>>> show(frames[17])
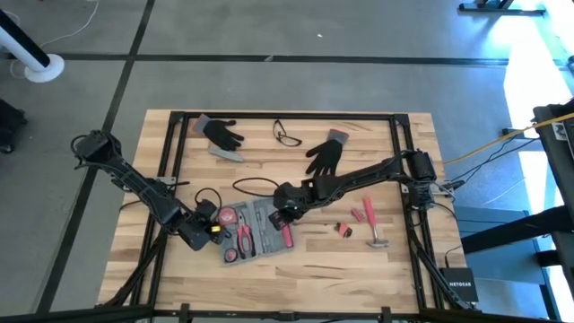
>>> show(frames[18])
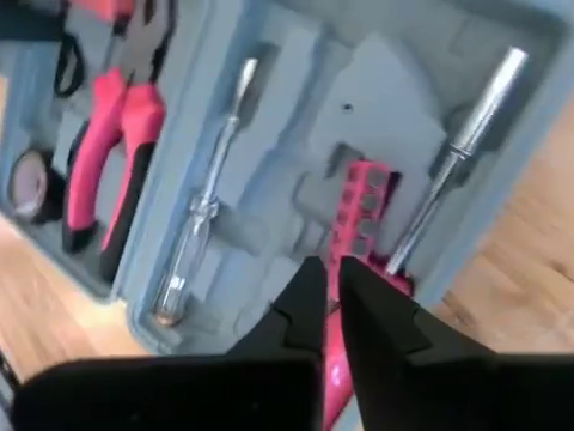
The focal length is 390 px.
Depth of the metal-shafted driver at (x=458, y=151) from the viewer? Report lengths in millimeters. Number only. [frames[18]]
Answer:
131
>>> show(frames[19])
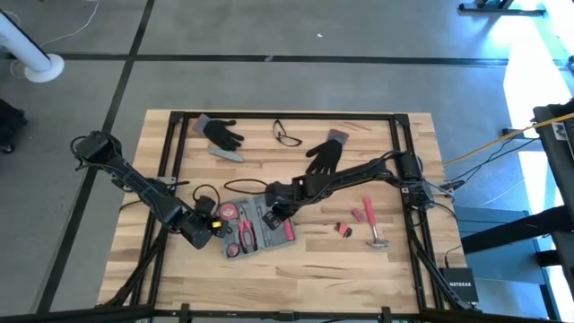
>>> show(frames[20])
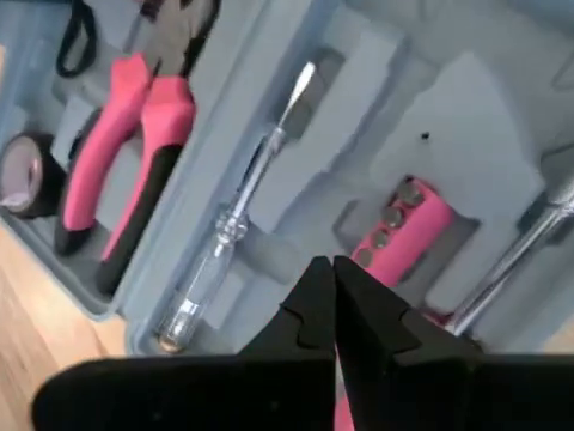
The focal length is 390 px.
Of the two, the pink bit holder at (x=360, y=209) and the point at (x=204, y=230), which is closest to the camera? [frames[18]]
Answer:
pink bit holder at (x=360, y=209)
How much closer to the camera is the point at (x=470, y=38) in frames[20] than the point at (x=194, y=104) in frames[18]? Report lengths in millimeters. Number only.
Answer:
44
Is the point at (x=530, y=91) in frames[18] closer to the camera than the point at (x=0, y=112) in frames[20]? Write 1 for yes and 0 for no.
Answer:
1
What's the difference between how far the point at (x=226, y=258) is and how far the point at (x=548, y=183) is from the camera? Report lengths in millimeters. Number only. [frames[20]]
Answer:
55
